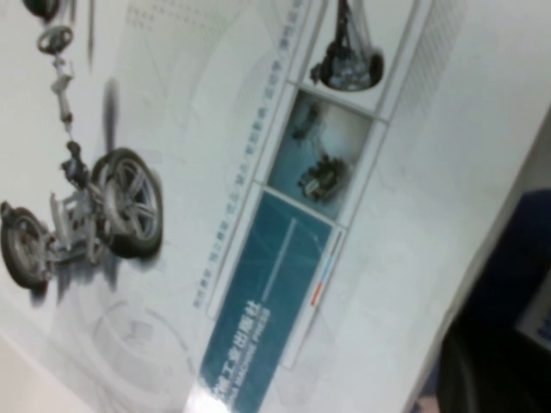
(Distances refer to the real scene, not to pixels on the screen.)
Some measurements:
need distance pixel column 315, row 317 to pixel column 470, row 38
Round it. 7 cm
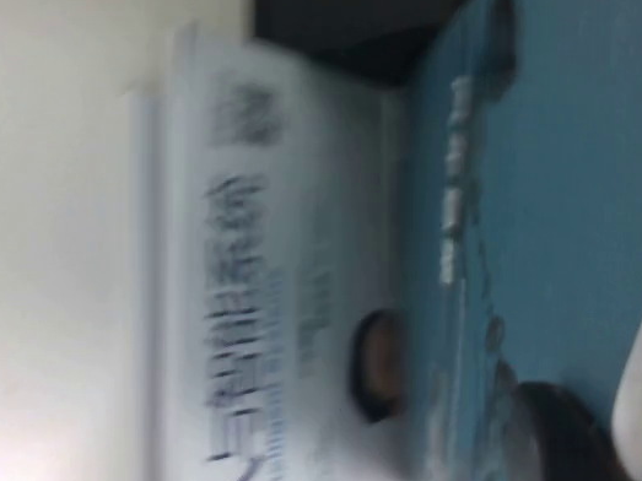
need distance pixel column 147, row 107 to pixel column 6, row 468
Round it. 14 cm
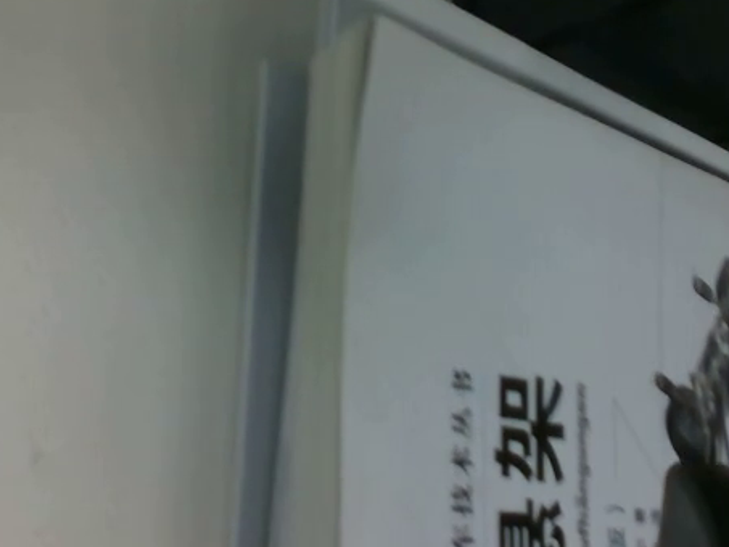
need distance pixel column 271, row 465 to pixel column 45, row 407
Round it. 6 cm
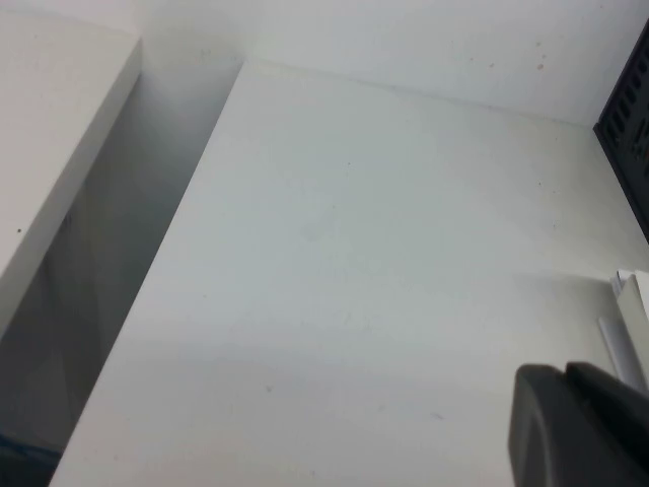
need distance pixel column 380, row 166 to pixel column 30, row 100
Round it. 27 cm
